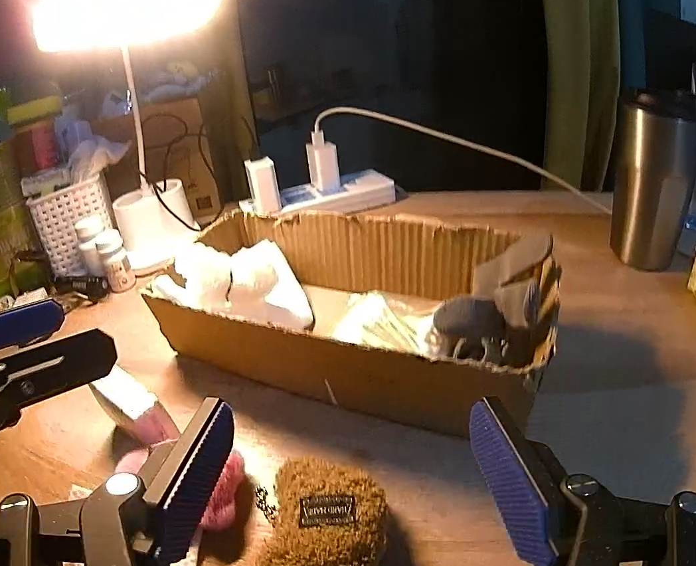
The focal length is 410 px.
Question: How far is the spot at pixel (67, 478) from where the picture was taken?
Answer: Depth: 20.1 centimeters.

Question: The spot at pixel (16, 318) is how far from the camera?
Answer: 16.2 centimeters or so.

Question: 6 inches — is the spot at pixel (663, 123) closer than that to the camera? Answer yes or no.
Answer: no

